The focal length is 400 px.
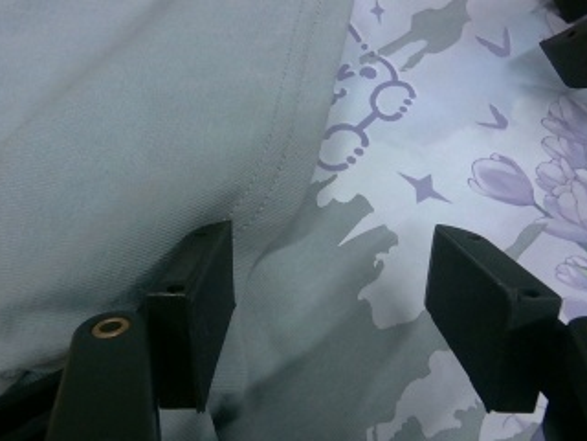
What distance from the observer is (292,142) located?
3.96 inches

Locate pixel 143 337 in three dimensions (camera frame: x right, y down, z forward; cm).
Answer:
(-2.3, 1.8, 6.1)

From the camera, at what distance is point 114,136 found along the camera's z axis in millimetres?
92

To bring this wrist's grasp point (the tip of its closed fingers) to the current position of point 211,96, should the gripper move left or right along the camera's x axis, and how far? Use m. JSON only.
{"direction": "left", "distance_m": 0.030}

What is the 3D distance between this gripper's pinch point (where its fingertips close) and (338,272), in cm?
1.0

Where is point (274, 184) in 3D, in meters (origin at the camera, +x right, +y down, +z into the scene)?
(-0.005, -0.009, 0.097)

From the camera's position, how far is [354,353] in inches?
4.24

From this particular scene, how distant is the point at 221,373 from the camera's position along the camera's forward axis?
101 mm

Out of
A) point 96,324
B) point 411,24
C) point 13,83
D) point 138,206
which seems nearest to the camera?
point 96,324

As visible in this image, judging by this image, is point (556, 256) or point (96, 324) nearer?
point (96, 324)

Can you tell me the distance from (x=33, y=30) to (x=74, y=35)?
2.0 centimetres

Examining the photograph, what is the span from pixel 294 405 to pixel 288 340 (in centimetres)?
1.6

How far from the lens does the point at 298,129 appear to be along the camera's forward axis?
0.102 metres

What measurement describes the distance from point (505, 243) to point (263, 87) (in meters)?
0.089

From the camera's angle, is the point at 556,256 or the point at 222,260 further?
the point at 556,256

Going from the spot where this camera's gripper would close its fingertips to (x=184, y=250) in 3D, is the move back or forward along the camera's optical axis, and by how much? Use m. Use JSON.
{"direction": "back", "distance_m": 0.032}

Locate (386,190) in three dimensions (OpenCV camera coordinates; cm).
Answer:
(3.0, -1.0, 12.9)

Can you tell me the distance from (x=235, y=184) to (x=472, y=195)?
0.083 metres

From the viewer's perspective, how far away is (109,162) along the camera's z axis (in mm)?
90

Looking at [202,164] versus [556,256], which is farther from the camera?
[556,256]

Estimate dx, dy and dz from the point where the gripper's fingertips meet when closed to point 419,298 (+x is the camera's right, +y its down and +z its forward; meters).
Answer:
(0.027, 0.016, 0.003)

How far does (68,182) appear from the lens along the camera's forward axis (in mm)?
87

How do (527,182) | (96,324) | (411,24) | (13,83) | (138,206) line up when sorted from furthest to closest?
(411,24), (527,182), (13,83), (138,206), (96,324)

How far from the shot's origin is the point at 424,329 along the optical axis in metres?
0.113

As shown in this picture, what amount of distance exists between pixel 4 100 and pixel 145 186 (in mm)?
52

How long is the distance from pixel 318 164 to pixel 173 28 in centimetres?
5.8

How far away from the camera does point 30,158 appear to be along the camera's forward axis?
8.7cm
